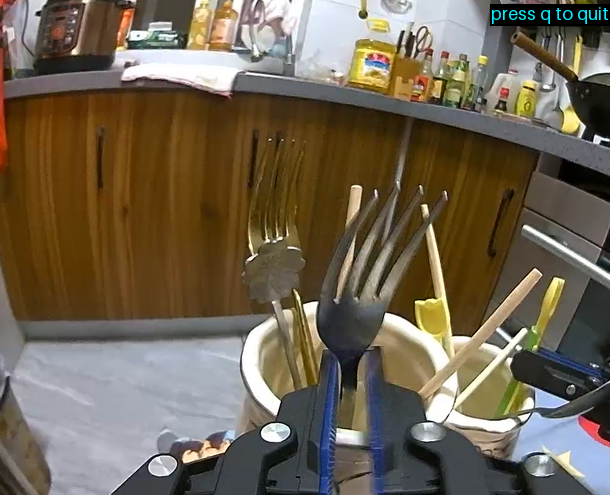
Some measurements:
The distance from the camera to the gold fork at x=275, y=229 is 6 inches.
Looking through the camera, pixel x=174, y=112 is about 33 inches away.
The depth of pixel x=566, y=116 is 39 inches.
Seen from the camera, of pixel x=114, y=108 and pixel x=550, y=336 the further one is pixel x=114, y=108.
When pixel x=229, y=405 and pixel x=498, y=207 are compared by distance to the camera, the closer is pixel x=498, y=207.
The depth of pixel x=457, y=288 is 32 inches.
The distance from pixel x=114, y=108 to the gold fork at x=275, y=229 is 33 inches.
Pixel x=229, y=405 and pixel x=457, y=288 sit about 26 inches from each other.
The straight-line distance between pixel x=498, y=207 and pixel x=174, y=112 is 31 inches.
